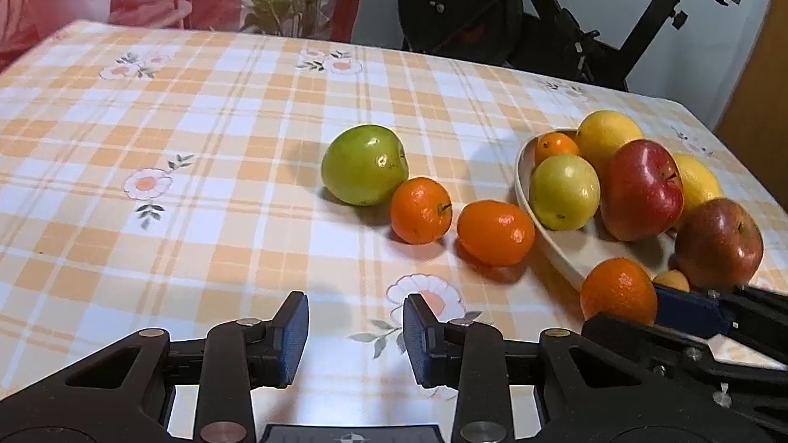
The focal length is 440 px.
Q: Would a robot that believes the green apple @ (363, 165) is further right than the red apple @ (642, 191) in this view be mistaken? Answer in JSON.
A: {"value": "yes"}
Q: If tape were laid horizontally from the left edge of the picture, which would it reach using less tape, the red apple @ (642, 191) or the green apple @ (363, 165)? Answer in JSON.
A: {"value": "the green apple"}
